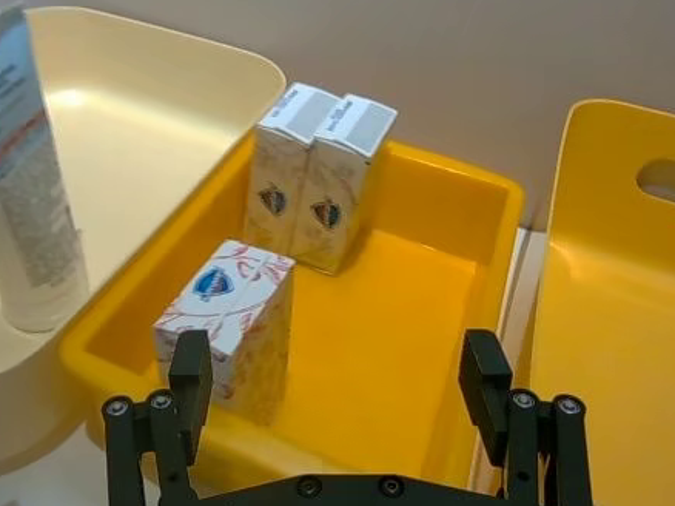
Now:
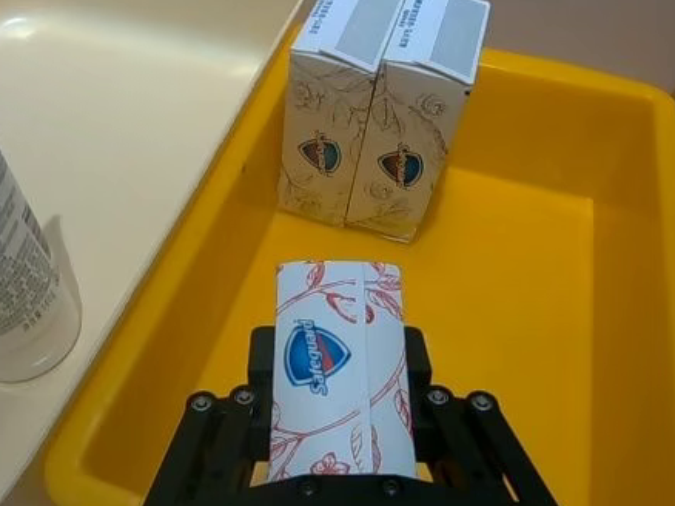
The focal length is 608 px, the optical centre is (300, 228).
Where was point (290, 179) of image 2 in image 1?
[251, 219]
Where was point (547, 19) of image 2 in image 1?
[454, 131]
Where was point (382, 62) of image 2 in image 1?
[314, 138]
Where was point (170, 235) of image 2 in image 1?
[160, 228]
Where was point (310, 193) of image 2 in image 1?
[265, 230]
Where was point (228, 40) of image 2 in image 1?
[225, 124]
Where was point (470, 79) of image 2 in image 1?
[369, 154]
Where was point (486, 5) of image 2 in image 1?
[394, 112]
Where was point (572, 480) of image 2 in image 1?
[419, 439]
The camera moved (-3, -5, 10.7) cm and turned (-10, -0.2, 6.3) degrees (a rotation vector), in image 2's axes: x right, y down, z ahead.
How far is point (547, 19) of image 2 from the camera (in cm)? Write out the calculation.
Match in image 1: (454, 131)
Lens distortion: small
Corrected for the turn = (454, 131) rotated by (10, 0.2, -6.3) degrees = (445, 0)
Shift in x = 445 − 547 = -102 px
Pixels from centre = 445 − 300 = 145 px
Depth = (focal length × move right − pixels from centre × move ahead) / shift = (608 × (-3) − 145 × 10.7) / (-102) = (-1824 − 1551.5) / (-102) = -3375.5 / (-102) = 33.1 cm
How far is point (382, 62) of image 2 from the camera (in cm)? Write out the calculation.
Match in image 1: (314, 138)
Lens distortion: small
Corrected for the turn = (314, 138) rotated by (10, 0.2, -6.3) degrees = (300, 25)
Shift in x = 300 − 382 = -82 px
Pixels from centre = 300 − 300 = 0 px
Depth = (focal length × move right − pixels from centre × move ahead) / shift = (608 × (-3) − 0 × 10.7) / (-82) = (-1824 − 0) / (-82) = -1824 / (-82) = 22.2 cm
